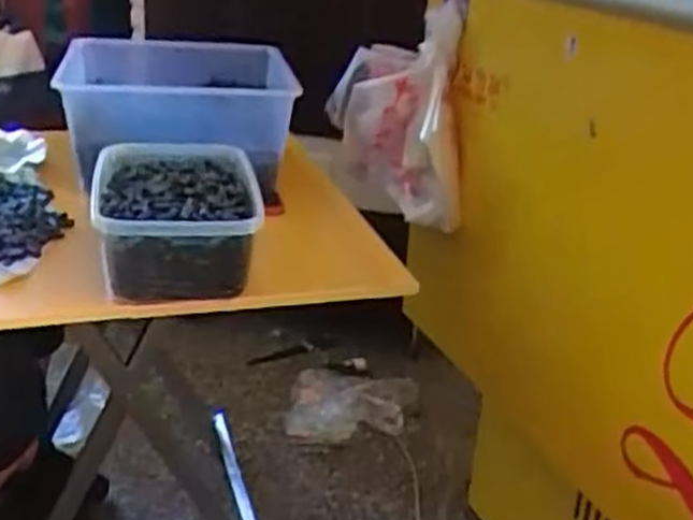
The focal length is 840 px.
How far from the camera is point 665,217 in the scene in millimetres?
1192

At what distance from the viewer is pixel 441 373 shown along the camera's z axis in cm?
160.8

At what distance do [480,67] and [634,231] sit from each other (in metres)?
0.40

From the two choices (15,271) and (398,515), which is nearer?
(15,271)

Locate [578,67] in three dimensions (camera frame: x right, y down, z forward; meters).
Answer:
(0.278, -0.231, 0.990)

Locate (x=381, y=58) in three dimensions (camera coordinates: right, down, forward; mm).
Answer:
(46, -260, 1076)

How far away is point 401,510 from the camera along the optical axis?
51.38 inches

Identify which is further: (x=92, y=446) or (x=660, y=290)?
(x=660, y=290)

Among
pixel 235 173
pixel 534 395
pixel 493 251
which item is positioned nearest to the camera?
pixel 235 173

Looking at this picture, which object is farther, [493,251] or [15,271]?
[493,251]

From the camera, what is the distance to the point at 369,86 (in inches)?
41.81

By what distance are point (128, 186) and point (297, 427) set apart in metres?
0.65

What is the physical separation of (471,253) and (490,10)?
1.756 feet

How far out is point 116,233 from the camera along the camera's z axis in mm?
768

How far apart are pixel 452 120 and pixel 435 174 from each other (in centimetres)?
7.2

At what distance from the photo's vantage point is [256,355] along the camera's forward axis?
5.508 ft

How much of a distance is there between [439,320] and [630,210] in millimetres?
418

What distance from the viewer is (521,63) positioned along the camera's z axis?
96.2 centimetres

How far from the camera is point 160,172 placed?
3.017ft

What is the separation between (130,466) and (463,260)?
2.086 feet

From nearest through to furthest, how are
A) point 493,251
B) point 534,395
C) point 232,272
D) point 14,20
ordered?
point 232,272 < point 493,251 < point 534,395 < point 14,20

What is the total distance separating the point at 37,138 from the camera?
3.873 feet

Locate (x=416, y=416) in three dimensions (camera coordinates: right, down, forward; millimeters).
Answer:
(130, 291, 1554)
